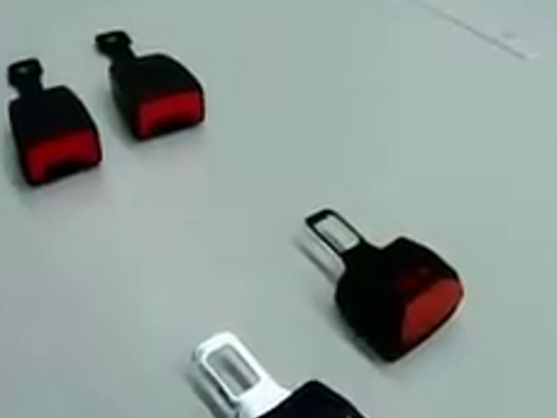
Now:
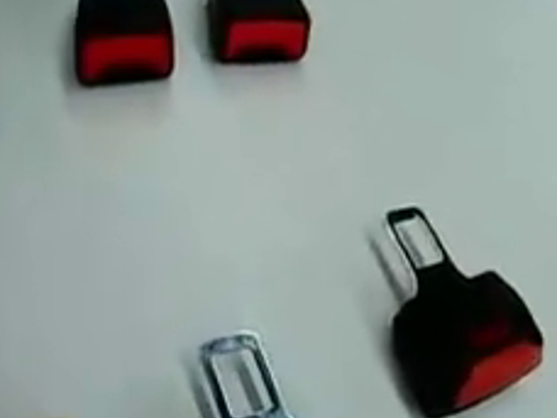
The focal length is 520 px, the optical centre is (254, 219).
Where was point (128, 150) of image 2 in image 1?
[85, 226]
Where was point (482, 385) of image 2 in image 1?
[419, 321]
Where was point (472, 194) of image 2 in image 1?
[370, 187]
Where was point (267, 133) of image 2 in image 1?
[191, 185]
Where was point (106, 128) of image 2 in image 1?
[62, 214]
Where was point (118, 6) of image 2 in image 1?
[42, 115]
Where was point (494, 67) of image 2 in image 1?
[364, 82]
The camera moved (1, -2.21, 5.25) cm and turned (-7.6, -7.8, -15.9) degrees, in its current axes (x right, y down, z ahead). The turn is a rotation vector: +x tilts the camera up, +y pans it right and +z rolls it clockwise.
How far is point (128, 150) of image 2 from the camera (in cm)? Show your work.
In image 1: (85, 226)
Lens distortion: too large to triangulate
Depth by eye ≈ 24.0 cm
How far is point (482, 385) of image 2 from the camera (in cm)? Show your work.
In image 1: (419, 321)
Lens distortion: too large to triangulate
Depth by eye ≈ 17.6 cm
